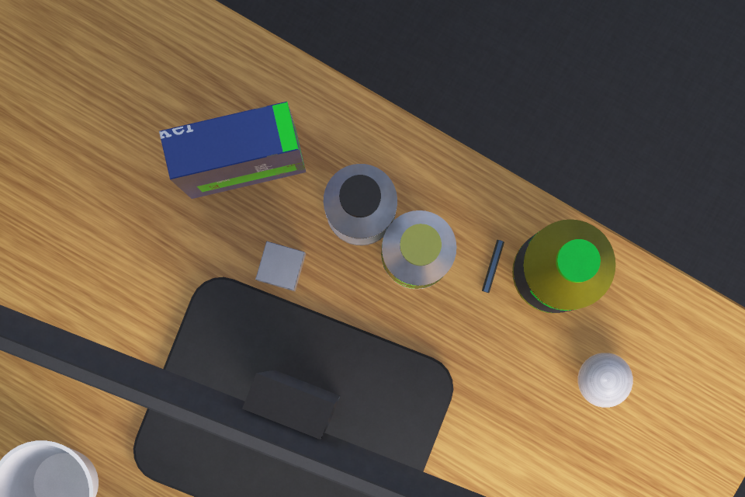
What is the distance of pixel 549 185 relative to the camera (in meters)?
2.233

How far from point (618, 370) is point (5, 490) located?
0.474 m

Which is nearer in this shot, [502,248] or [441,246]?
[441,246]

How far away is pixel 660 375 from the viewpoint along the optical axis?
1.601m

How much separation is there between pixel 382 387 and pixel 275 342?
0.092 m

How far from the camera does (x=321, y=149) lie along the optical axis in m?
1.610

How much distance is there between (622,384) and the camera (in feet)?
5.121

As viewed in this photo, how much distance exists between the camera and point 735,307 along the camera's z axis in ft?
5.261

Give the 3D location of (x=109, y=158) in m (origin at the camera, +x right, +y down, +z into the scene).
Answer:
(-0.210, -0.072, 1.609)

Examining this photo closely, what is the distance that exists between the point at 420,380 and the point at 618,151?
2.358 feet

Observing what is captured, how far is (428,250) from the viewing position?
146.3 cm

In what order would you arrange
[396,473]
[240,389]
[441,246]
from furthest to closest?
[240,389]
[441,246]
[396,473]

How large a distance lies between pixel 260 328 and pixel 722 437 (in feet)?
1.229

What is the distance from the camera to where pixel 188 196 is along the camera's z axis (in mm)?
1607

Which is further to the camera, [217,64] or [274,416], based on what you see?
[217,64]

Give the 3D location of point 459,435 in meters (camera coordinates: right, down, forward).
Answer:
(0.068, 0.147, 1.598)

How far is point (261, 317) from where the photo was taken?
1.592 meters
